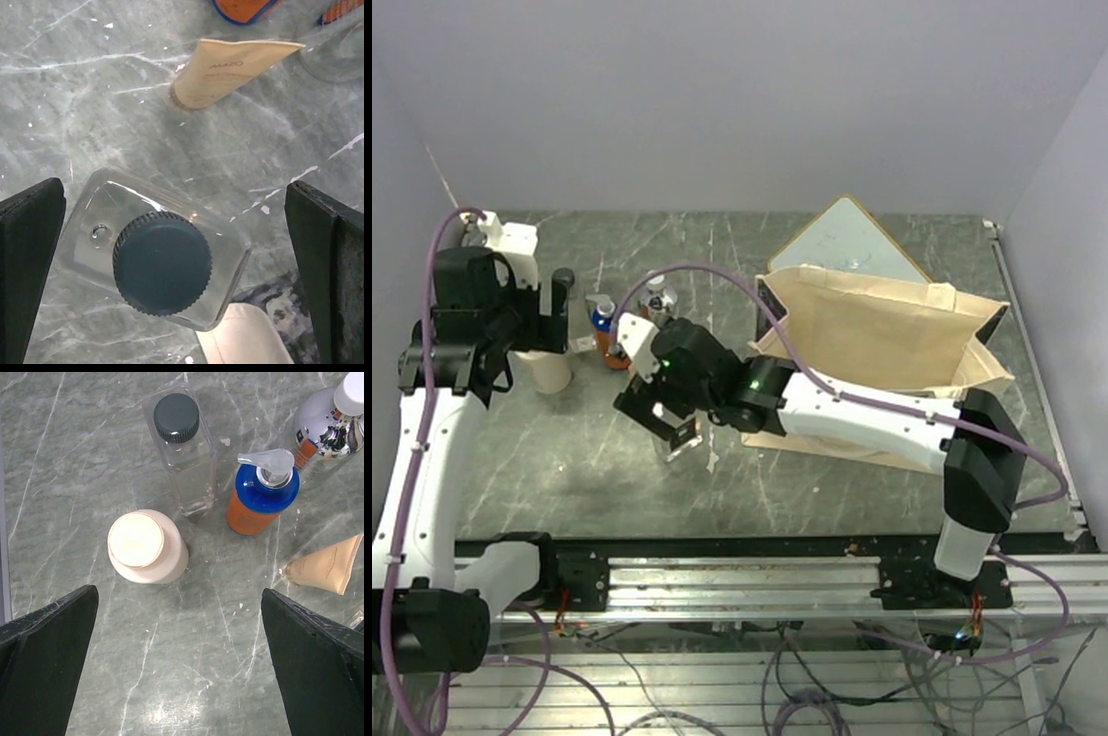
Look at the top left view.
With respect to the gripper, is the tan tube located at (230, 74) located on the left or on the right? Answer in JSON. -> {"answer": "right"}
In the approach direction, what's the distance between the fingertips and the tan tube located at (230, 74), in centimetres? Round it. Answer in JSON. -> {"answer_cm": 9}
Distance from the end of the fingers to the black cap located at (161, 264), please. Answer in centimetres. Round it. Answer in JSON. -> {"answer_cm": 4}
